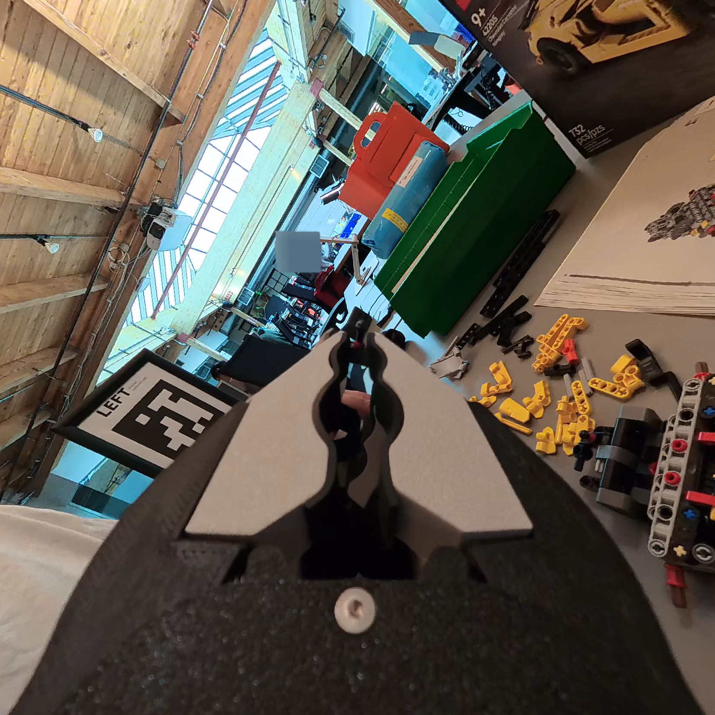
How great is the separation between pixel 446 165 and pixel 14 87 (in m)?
3.66

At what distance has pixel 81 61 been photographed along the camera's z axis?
10.527ft

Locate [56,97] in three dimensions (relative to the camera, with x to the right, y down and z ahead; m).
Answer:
(-2.624, -2.242, 3.172)

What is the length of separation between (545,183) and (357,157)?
100.4 centimetres

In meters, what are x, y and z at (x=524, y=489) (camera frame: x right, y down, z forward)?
(0.034, 0.028, 0.070)

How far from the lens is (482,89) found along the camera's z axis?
3.10 m

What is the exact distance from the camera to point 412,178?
3.749 ft

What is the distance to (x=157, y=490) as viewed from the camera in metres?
0.07

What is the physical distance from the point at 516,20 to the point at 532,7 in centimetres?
1.9

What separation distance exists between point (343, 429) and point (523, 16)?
0.42 m

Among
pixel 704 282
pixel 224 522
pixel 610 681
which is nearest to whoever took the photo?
pixel 610 681

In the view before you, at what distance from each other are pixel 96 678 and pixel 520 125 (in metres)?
0.58

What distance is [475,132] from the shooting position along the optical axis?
1.12 m

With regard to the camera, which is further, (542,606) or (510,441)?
(510,441)

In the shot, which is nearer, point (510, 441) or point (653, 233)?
point (510, 441)

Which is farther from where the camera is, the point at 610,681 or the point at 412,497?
the point at 412,497

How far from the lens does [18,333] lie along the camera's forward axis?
4226mm

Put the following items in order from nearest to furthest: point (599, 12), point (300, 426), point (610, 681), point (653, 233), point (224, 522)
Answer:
1. point (610, 681)
2. point (224, 522)
3. point (300, 426)
4. point (653, 233)
5. point (599, 12)

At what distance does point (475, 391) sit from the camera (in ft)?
1.22

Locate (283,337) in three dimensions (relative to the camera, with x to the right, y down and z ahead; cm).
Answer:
(-100.5, -24.0, 476.4)

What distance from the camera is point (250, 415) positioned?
0.09 metres

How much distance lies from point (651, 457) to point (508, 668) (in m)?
0.20

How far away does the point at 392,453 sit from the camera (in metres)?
0.08
